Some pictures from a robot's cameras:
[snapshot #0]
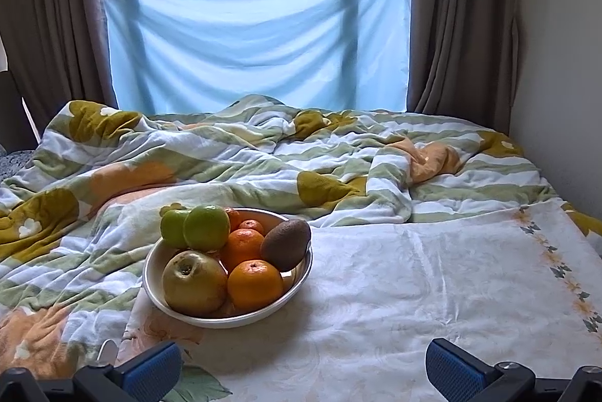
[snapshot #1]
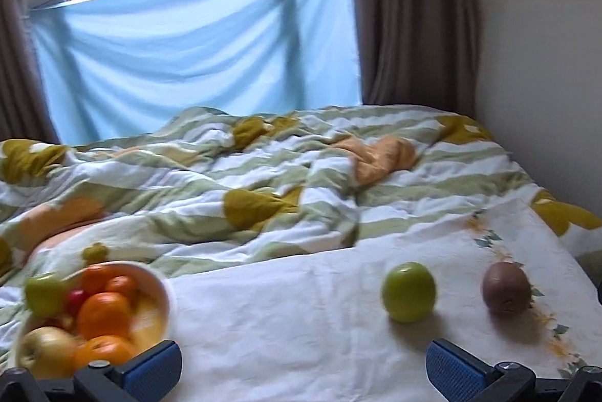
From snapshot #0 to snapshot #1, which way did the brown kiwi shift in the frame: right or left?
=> Right.
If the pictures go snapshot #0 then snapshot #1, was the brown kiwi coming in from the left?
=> Yes.
